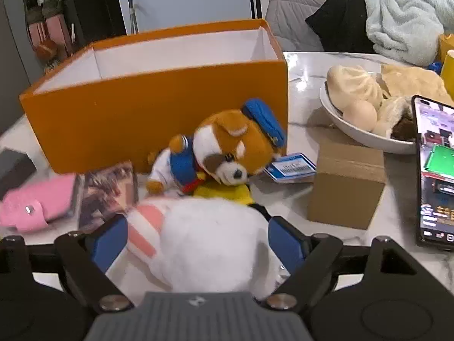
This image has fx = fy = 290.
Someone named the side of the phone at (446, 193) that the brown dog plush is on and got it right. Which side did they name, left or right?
Left
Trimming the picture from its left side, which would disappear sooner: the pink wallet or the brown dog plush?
The pink wallet
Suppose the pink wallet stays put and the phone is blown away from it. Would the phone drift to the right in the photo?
Yes
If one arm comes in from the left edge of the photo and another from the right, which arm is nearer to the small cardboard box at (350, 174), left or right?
Right
